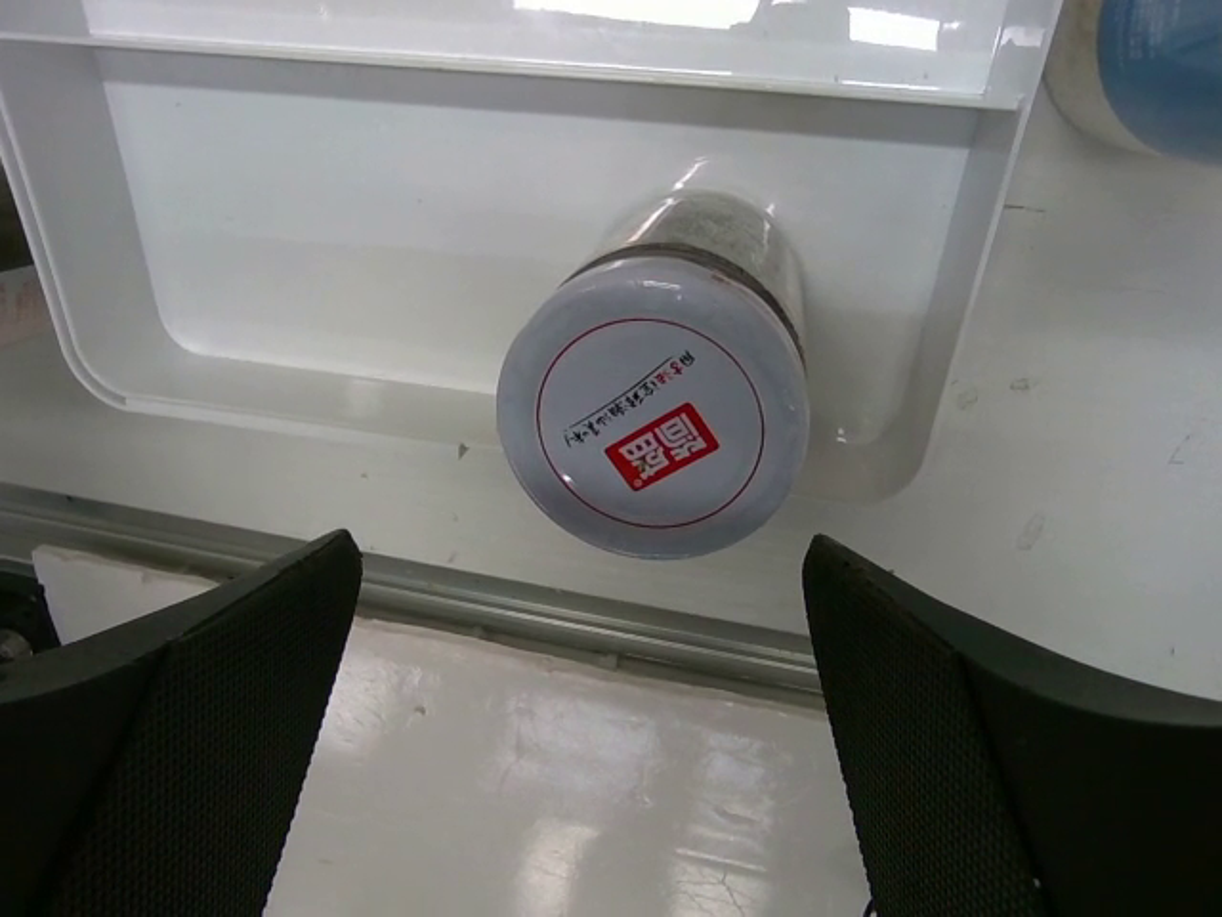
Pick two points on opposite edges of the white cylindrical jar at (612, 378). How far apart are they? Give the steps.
Actual span ≈ 5.7 cm
Edges: (499, 385), (803, 368)
Apparent span = sqrt((803 - 499)^2 + (385 - 368)^2) = 304 px
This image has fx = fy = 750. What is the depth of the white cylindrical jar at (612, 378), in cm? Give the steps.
Depth = focal length * actual span / apparent span = 750 * 5.7 / 304 = 14.1 cm
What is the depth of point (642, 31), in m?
0.195
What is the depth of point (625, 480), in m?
0.149
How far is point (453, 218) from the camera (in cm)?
23.0
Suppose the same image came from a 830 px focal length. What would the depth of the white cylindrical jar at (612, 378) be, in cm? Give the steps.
Depth = focal length * actual span / apparent span = 830 * 5.7 / 304 = 15.6 cm
